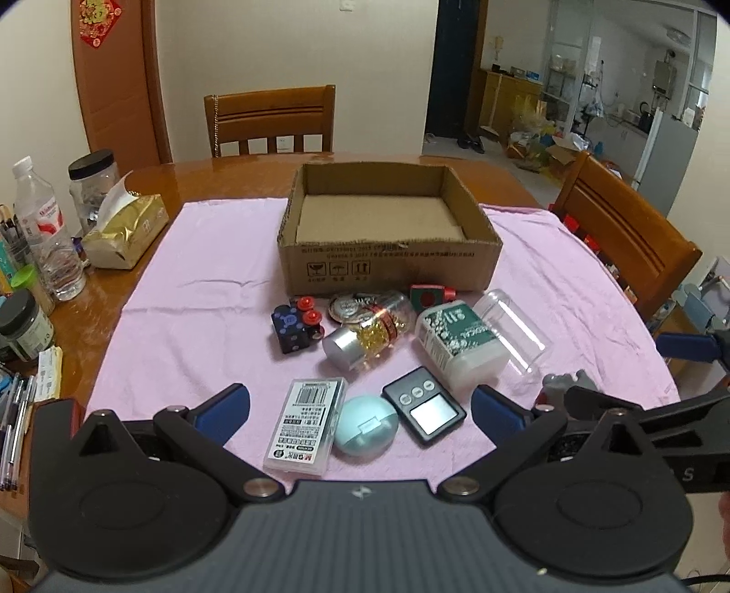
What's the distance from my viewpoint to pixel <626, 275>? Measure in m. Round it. Its depth is about 0.50 meters.
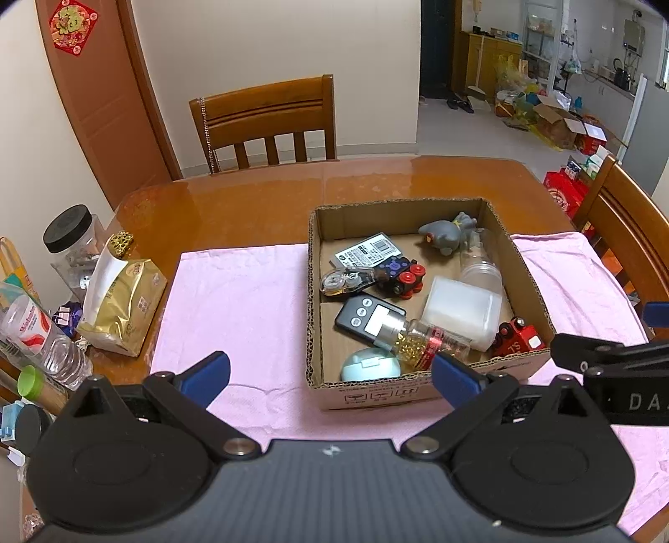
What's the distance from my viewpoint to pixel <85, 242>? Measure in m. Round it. Its depth is about 0.35 meters.
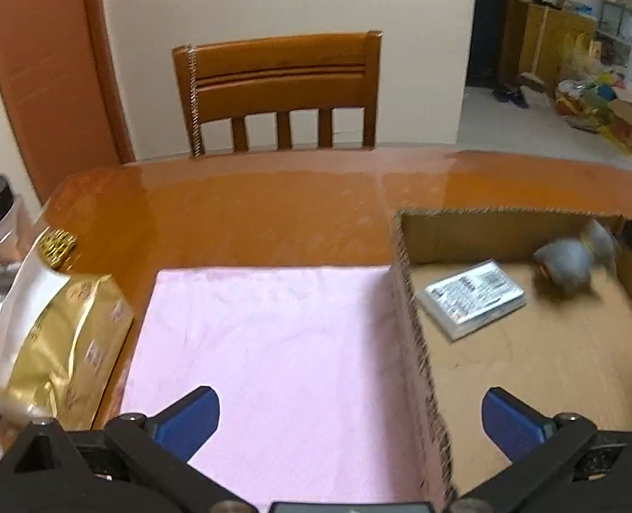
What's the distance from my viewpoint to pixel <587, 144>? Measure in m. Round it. Its depth is about 2.38 meters.
